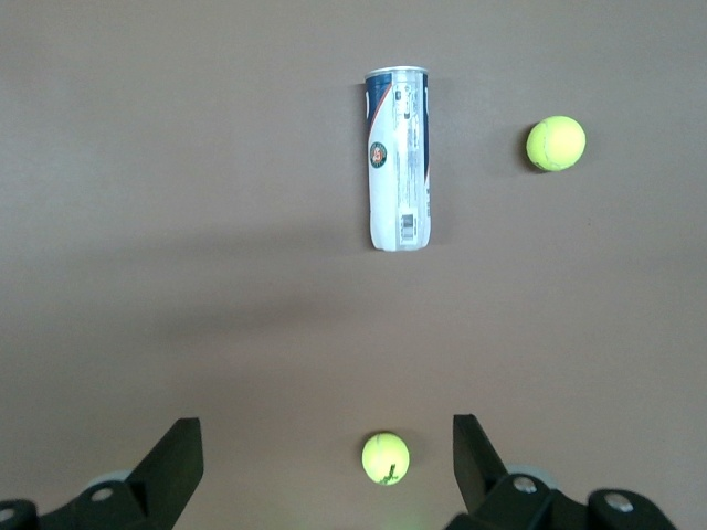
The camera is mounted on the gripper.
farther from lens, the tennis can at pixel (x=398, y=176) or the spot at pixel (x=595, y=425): the spot at pixel (x=595, y=425)
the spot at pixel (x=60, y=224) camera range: 22 in
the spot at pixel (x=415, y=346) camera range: 24 in
